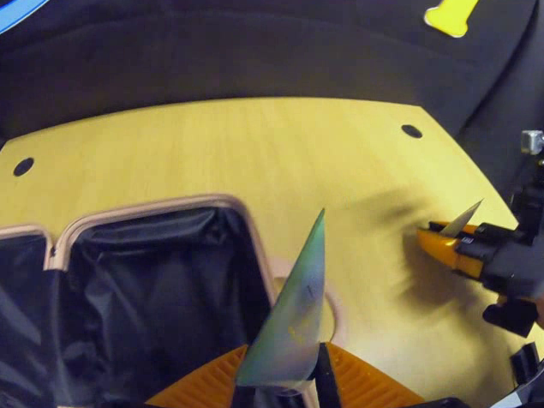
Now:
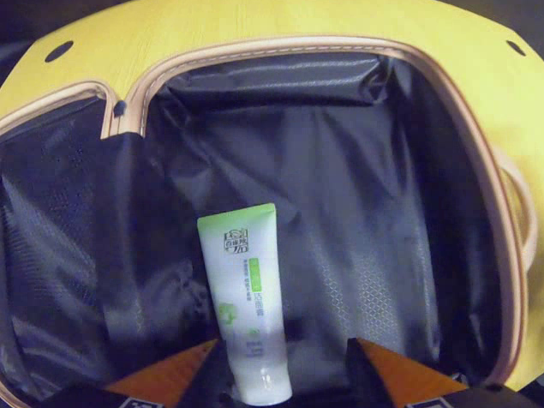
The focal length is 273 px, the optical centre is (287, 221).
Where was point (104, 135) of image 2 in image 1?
[45, 268]
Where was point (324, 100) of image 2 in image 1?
[180, 244]
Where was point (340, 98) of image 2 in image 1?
[189, 242]
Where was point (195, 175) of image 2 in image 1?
[102, 295]
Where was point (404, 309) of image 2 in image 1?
hidden
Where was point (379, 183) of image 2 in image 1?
[218, 302]
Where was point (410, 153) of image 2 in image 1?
[243, 278]
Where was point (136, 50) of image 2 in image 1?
[76, 188]
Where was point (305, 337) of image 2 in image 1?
hidden
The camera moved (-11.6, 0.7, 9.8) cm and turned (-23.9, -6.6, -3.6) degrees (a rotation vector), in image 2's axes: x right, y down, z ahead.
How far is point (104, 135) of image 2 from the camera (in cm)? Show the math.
Match in image 1: (45, 268)
Lens distortion: too large to triangulate
Depth by eye ≈ 13.2 cm
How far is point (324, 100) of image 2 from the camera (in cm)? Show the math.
Match in image 1: (180, 244)
Lens distortion: too large to triangulate
Depth by eye ≈ 19.7 cm
